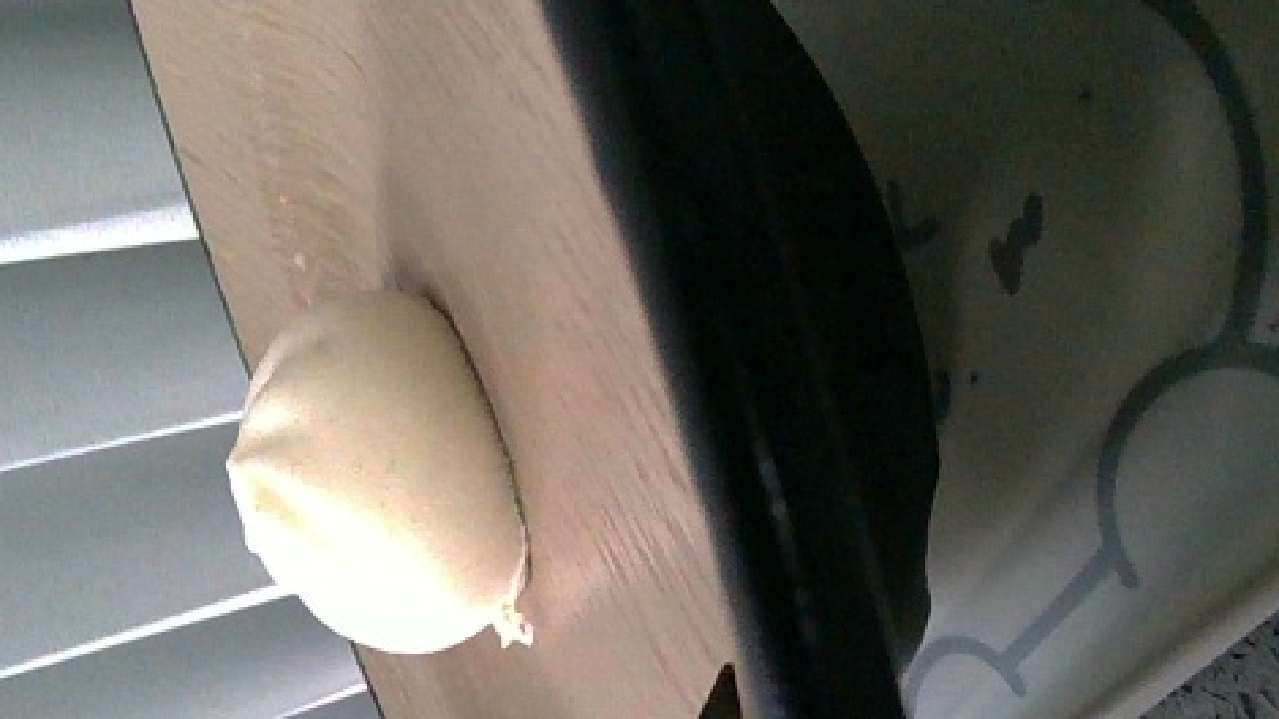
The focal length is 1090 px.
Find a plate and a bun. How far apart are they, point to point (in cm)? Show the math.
Plate: pixel (1081, 192), depth: about 9.7 cm
Bun: pixel (379, 475), depth: about 16.4 cm
Difference across the image: about 8.5 cm
Depth difference = 16.4 - 9.7 = 6.7 cm
Straight-line distance = sqrt(difference across the image^2 + depth difference^2) = sqrt(8.5^2 + 6.7^2) = 10.8 cm
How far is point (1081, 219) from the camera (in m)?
0.097
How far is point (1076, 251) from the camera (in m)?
0.099
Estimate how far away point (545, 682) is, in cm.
19.1
